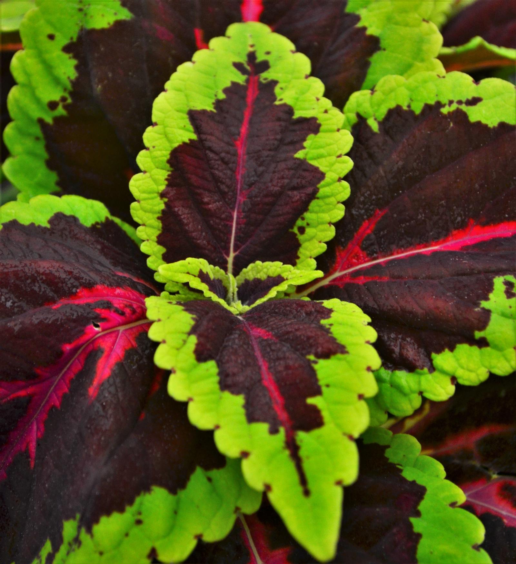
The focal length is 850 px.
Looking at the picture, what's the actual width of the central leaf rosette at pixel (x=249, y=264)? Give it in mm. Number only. 48
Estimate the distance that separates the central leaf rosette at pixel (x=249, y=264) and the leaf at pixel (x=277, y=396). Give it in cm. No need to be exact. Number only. 6
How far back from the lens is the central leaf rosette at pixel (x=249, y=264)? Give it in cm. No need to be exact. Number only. 23
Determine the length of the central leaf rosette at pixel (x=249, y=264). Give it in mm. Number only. 137
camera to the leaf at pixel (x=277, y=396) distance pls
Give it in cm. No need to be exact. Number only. 19
